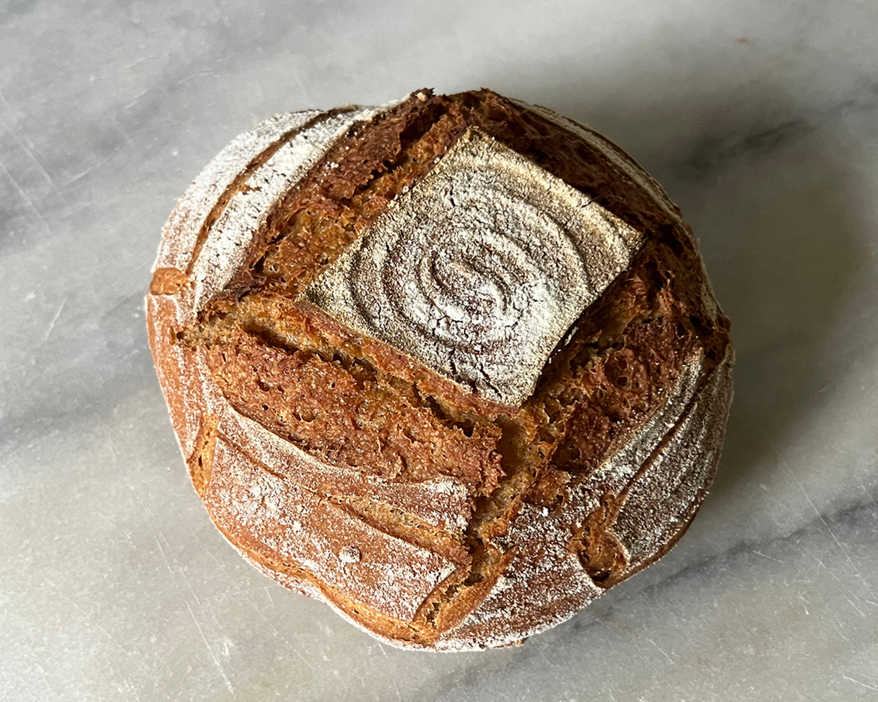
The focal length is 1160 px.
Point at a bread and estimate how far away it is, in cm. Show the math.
Position in the image: (441, 362)
Opposite edges: (173, 213), (695, 507)
Size in pixels = sqrt((695 - 173)^2 + (507 - 213)^2) = 599 px
Real size: about 21.5 cm
Distance = focal length * real size / size in pixels = 1160 * 21.5 / 599 = 41.6 cm
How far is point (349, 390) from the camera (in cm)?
40.7
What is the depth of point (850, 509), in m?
0.516
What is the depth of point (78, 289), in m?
0.537
